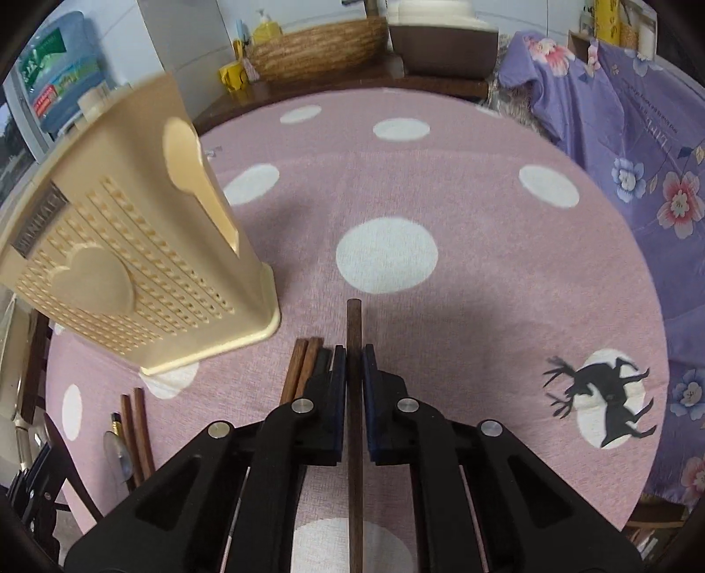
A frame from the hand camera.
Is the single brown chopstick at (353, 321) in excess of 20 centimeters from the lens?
No.
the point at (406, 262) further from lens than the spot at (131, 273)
Yes.
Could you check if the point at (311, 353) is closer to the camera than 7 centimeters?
No.
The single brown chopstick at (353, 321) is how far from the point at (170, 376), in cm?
14.7 centimeters.
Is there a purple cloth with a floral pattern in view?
Yes, on the right side.
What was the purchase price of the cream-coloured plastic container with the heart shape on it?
The price of the container cannot be determined from the photo.
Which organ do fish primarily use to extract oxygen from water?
Fish primarily use their gills to extract oxygen from water.
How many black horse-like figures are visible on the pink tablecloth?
There is one black horse-like figure visible on the tablecloth.
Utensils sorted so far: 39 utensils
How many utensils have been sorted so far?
A total of 39 utensils have been sorted so far.
